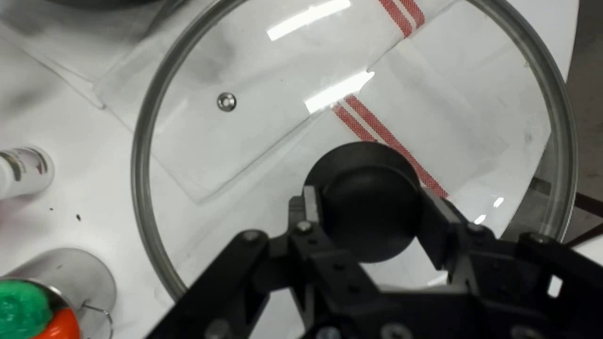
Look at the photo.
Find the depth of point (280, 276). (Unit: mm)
117 mm.
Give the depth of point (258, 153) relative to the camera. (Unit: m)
0.325 m.
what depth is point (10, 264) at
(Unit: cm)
32.6 cm.
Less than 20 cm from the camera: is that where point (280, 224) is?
Nope.
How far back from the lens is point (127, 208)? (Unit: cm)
32.5 cm.
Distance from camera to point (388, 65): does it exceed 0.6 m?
Nope.
